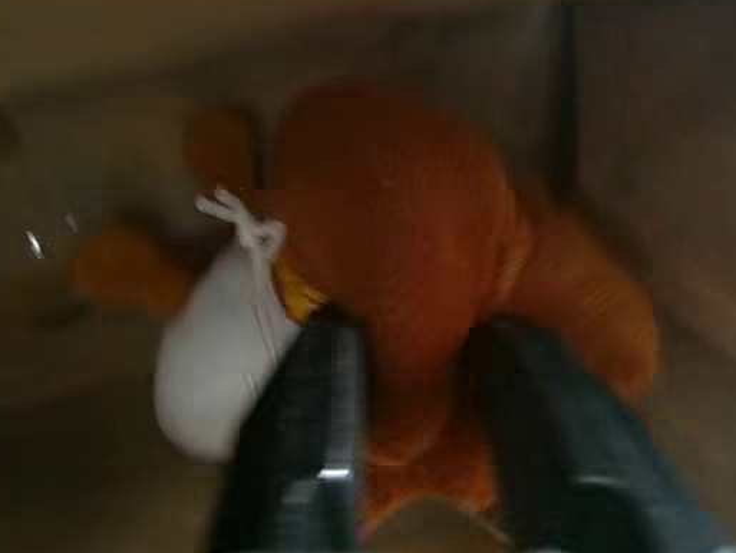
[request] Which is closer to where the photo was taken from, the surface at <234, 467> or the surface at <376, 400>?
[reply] the surface at <234, 467>
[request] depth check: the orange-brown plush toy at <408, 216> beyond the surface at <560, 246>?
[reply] nope
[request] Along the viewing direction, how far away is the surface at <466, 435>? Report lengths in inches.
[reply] 4.0 inches
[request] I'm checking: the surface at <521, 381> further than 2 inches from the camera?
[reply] yep
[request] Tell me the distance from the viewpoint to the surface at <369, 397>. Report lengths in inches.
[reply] 3.6 inches
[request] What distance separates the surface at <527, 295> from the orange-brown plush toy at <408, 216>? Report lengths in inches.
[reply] 1.2 inches
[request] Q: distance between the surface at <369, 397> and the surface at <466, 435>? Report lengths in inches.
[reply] 0.9 inches
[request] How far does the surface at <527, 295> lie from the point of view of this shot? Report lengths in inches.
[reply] 4.0 inches
